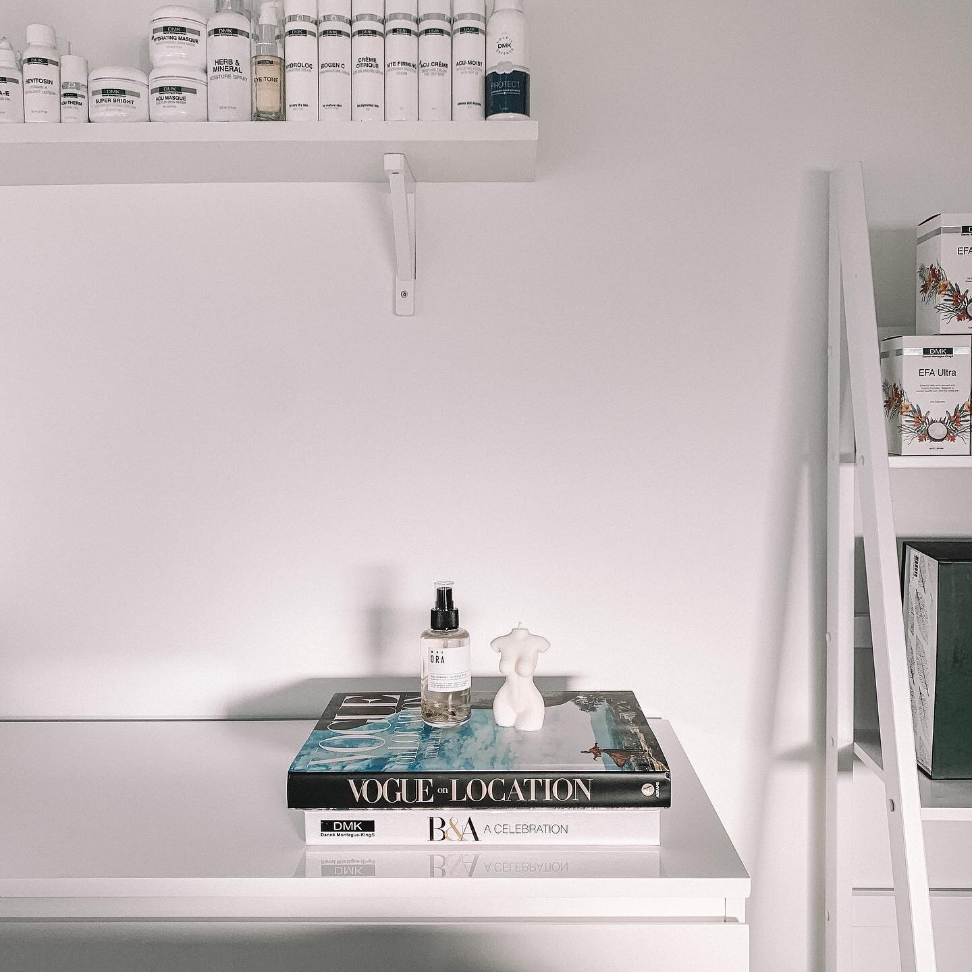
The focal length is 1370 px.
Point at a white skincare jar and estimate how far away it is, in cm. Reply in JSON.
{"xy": [178, 37], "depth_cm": 147.0}
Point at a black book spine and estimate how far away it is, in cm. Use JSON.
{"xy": [476, 790], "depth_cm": 128.5}
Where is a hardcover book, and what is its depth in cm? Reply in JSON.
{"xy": [479, 758], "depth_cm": 132.4}
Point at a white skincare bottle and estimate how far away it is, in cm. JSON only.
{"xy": [41, 75], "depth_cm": 148.8}
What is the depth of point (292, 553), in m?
1.659
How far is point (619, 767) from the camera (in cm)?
129.5
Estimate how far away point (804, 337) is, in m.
1.640
